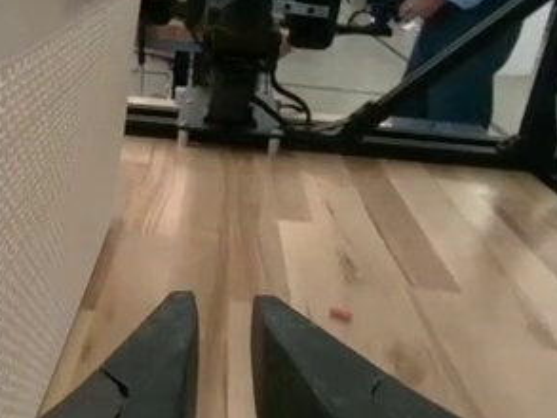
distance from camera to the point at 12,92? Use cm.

It's about 17.4 cm away.

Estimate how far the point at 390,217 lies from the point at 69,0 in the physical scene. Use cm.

The distance is about 45.0 cm.

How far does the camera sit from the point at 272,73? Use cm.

Depth: 75.2 cm.

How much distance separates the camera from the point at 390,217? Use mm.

Its depth is about 622 mm.

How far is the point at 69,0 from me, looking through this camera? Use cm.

Around 22.0 cm.

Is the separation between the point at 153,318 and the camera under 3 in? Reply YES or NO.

NO

